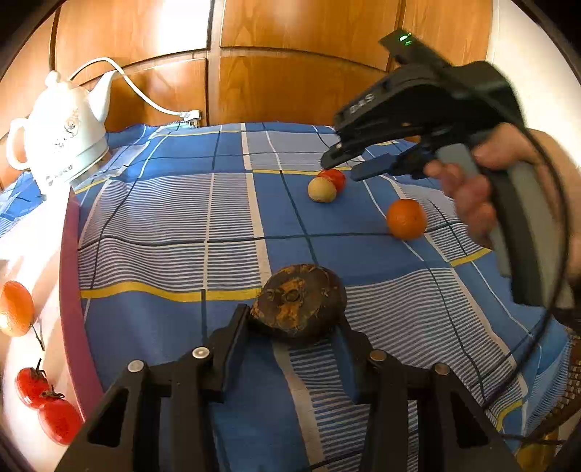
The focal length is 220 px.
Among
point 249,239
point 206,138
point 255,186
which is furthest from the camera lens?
point 206,138

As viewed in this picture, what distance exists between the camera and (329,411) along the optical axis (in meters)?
0.087

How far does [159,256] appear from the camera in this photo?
0.456 feet

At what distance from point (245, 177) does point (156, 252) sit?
0.128 meters

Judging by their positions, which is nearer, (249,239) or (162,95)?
(249,239)

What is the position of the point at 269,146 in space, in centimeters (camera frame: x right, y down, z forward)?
(-2.6, -15.0, 28.9)

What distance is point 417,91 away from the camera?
0.077 m

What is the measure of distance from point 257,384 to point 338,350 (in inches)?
1.69

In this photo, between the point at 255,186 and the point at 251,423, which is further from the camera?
the point at 255,186

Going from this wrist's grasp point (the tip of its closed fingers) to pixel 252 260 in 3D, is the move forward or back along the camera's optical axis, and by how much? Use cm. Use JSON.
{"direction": "forward", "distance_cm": 2.0}

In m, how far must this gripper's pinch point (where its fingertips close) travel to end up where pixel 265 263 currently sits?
0.037

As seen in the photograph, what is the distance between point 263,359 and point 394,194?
0.227m

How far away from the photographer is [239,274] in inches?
5.57

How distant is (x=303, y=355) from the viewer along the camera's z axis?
0.356ft

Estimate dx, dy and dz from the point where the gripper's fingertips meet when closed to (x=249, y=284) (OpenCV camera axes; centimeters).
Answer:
(-2.4, -1.5, 0.7)

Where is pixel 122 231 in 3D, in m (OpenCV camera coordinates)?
(-0.138, -0.018, 0.147)

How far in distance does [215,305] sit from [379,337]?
0.326ft

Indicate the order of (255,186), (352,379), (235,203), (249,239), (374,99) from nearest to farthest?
(352,379)
(374,99)
(249,239)
(235,203)
(255,186)

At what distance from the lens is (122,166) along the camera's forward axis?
0.225m

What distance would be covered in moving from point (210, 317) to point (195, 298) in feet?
0.051

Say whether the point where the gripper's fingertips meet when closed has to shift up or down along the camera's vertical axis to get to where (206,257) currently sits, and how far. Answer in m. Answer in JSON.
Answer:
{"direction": "up", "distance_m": 0.032}

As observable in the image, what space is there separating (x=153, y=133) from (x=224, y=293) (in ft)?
1.259

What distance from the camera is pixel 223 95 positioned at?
0.342 meters

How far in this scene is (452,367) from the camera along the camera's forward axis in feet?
0.339

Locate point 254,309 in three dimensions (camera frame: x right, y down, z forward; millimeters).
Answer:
(-17, 28, 110)

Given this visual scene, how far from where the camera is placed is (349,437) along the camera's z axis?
77 mm

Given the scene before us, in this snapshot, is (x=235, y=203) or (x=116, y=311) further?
(x=235, y=203)
